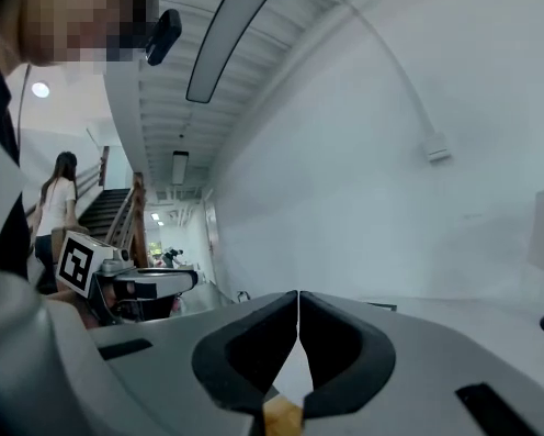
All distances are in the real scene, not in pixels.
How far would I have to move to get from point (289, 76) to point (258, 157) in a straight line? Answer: roughly 0.735 m
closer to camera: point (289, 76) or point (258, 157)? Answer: point (289, 76)
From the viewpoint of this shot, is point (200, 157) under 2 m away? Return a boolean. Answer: false
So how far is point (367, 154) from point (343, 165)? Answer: roughly 0.139 m
